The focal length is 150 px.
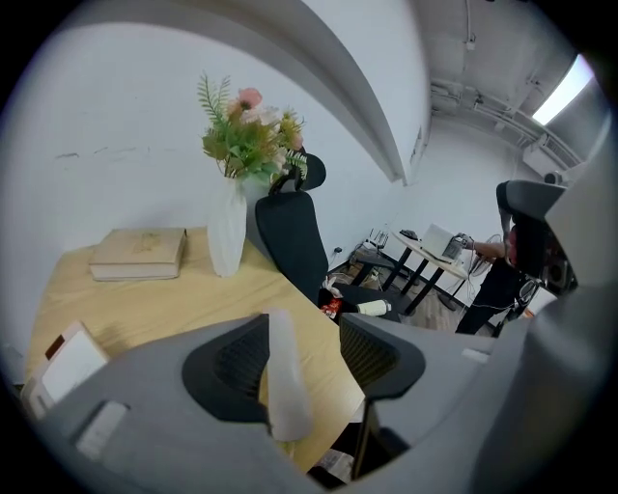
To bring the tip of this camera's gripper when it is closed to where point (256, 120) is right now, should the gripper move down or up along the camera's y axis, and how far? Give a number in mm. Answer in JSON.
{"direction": "up", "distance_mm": 234}

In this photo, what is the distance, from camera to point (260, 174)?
21.1 centimetres

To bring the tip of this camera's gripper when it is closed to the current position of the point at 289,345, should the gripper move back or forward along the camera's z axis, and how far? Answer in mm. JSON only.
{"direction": "forward", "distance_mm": 76}

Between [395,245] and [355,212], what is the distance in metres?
1.702

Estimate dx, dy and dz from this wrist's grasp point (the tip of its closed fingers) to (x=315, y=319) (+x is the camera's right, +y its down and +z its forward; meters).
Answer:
(0.007, 0.103, 0.173)

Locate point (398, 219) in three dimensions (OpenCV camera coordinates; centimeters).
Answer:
(173.3, -48.6, 251.6)

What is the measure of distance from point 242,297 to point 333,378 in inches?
8.89

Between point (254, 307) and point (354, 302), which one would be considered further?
point (354, 302)

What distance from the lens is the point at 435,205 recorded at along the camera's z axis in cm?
204.7

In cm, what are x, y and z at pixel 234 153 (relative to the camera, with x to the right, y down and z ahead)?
(-10.5, -13.0, 17.5)

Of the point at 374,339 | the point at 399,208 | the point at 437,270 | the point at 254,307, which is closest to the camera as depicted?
the point at 374,339

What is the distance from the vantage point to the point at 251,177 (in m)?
0.209

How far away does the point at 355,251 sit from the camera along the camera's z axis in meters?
1.900

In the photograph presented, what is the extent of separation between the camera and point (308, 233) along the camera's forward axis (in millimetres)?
624

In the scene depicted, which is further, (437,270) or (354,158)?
(437,270)

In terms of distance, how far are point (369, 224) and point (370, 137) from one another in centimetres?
115.7

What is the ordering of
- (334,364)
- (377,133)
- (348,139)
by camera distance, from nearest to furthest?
(334,364) < (348,139) < (377,133)

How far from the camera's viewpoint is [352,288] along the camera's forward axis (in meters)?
0.862

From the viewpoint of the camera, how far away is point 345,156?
2.697 ft

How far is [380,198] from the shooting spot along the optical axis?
5.651ft

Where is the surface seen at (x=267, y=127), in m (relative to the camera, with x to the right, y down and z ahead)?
(-0.060, -0.175, 0.180)

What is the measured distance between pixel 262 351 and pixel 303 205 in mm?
613

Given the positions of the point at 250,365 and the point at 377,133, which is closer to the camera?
the point at 250,365

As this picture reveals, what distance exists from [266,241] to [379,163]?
1.424 m

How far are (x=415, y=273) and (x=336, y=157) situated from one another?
1747 millimetres

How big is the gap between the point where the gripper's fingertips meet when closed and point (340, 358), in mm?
193

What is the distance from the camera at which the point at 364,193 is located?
4.241ft
